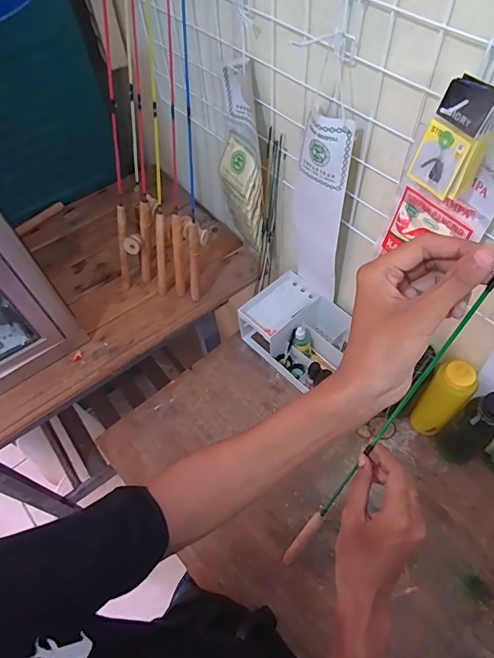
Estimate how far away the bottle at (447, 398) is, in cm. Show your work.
Opposite edges: (467, 362), (423, 435)
Physical size ≈ 14.1 cm
Size in pixels = √((467 - 423)² + (435 - 362)²) = 85 px
Focal length ≈ 440 px
Distance = focal length · physical size / size in pixels = 440 · 14.1 / 85 = 73.0 cm
